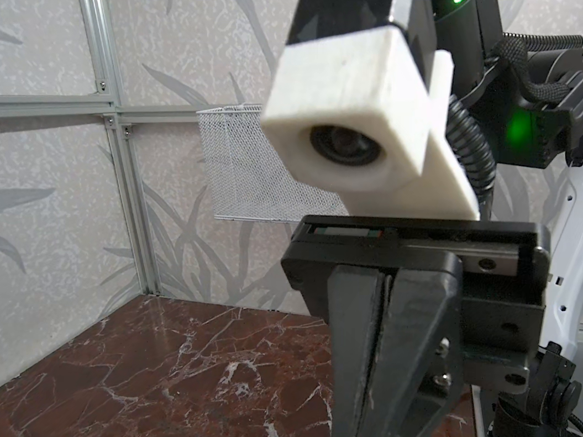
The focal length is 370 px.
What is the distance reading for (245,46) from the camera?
733mm

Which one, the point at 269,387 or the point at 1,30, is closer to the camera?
the point at 269,387

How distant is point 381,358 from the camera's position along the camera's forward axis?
113 millimetres

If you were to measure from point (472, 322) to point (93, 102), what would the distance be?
82.9 cm

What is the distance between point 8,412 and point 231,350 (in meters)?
0.310

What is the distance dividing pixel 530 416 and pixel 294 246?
0.383m

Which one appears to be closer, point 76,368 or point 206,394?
point 206,394

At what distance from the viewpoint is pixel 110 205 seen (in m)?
0.870

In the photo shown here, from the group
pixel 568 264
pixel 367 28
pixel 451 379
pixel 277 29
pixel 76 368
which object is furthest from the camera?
pixel 277 29

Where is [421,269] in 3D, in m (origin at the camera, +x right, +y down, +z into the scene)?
(0.046, 0.017, 0.124)

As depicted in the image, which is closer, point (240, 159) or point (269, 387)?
point (269, 387)

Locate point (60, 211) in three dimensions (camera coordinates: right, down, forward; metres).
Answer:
(-0.422, -0.007, 0.767)

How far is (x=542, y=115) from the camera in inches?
7.74

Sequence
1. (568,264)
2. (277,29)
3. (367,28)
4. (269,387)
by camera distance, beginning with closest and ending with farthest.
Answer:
(367,28) → (568,264) → (269,387) → (277,29)

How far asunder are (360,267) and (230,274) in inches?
30.42

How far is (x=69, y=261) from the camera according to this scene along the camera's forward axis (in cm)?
78.3

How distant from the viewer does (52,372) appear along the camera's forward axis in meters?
0.645

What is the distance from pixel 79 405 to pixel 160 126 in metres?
0.512

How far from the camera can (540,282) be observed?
119 mm

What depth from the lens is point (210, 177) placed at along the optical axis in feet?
2.525

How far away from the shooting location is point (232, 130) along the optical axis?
0.743 meters

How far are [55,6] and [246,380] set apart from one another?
700 millimetres

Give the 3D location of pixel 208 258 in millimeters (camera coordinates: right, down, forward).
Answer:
(-186, 90, 894)
